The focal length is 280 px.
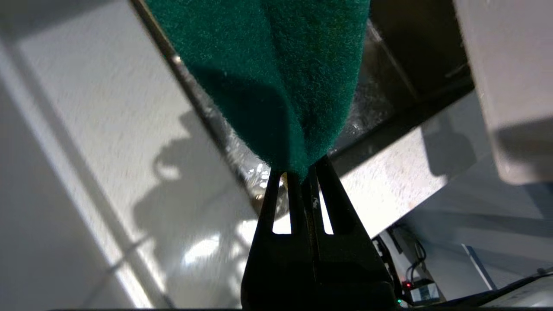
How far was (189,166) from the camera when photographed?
40.0 cm

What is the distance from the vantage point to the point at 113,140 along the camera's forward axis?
38.6cm

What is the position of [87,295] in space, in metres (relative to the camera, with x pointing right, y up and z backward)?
(-0.186, -0.133, -0.273)

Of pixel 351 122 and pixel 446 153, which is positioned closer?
pixel 446 153

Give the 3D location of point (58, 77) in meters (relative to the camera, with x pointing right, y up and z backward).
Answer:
(-0.304, 0.115, -0.389)

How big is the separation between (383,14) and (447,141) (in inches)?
14.51

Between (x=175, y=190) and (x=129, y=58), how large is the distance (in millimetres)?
202

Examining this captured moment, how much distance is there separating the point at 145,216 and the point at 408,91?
2.088 ft

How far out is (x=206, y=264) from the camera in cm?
38.8

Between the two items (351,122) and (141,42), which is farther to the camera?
(351,122)

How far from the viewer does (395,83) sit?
70.0cm

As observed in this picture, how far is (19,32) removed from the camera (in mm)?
394

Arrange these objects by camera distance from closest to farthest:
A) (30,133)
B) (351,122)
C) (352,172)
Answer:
(30,133) < (352,172) < (351,122)

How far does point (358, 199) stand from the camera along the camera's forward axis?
1.391ft

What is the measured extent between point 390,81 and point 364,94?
7.9 cm

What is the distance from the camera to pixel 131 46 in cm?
40.9

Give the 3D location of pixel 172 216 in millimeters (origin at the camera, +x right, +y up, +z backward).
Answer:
(-144, -79, -388)

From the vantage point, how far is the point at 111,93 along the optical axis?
395mm

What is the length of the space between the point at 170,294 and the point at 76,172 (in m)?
0.195

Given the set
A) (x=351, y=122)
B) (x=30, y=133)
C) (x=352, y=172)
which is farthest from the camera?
(x=351, y=122)

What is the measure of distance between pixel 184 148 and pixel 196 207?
0.279ft

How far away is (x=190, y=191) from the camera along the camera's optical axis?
15.60 inches

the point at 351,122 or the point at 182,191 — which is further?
the point at 351,122
